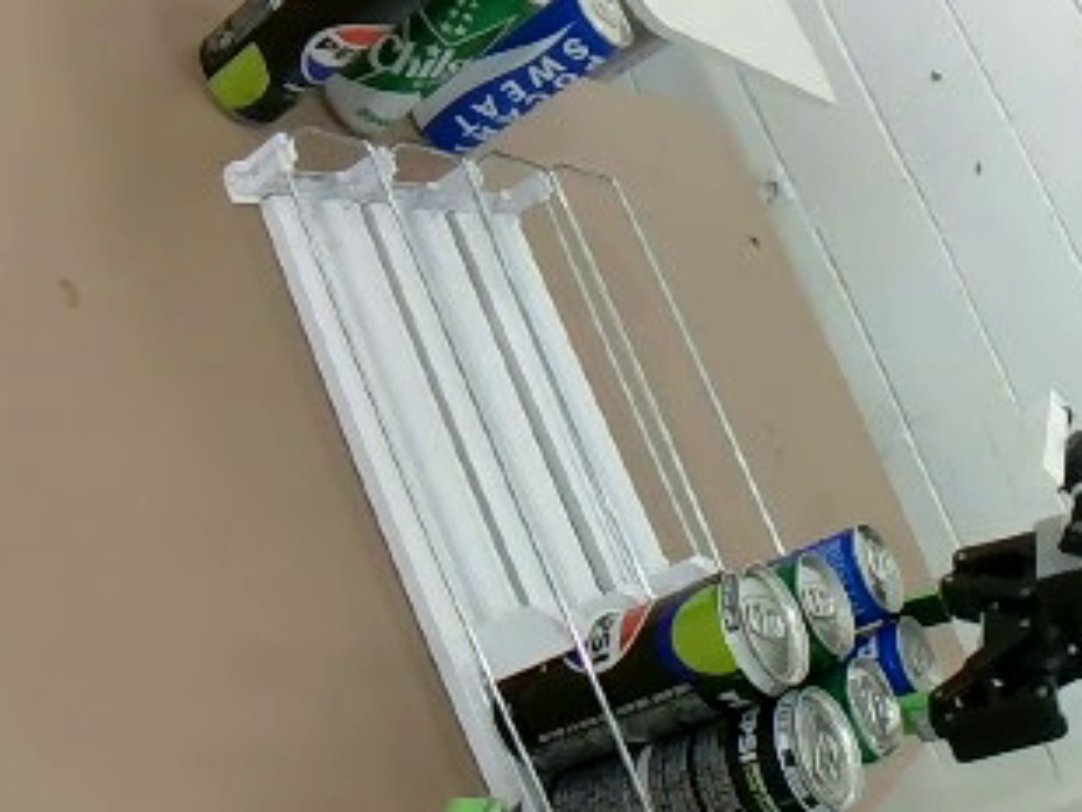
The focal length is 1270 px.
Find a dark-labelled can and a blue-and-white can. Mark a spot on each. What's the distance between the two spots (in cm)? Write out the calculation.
Dark-labelled can: pixel (716, 649), depth ~ 49.2 cm
Blue-and-white can: pixel (583, 29), depth ~ 67.2 cm
Difference across the image ~ 31.1 cm
Depth difference = 67.2 - 49.2 = 18.0 cm
Total distance = sqrt(difference across the image**2 + depth difference**2) = sqrt(31.1**2 + 18.0**2) = 35.9 cm
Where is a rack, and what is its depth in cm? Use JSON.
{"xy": [495, 474], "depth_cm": 63.7}
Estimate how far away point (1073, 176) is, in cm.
188.6
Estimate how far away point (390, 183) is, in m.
0.649
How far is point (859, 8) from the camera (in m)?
2.027
